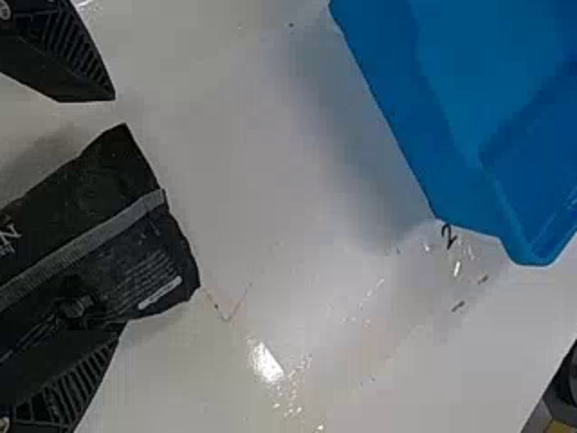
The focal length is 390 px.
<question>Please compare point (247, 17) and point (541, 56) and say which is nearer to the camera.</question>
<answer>point (247, 17)</answer>
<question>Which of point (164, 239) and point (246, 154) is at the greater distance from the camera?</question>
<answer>point (246, 154)</answer>
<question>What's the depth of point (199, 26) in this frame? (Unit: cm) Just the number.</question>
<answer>22.2</answer>
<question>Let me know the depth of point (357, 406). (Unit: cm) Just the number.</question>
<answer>27.2</answer>
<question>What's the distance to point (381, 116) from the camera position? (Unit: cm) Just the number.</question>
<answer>29.2</answer>
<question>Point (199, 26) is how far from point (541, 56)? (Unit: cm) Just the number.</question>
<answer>35.3</answer>
